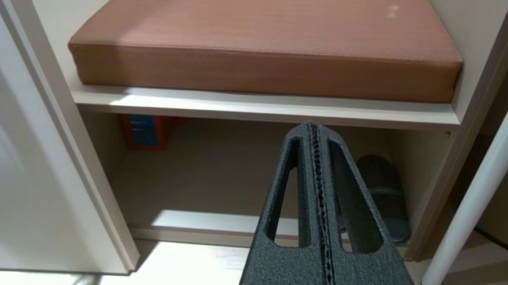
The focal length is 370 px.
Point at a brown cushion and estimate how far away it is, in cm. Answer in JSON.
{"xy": [311, 33], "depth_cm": 65.9}
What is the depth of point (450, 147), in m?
0.65
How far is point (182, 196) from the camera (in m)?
0.96
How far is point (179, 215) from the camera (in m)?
0.92
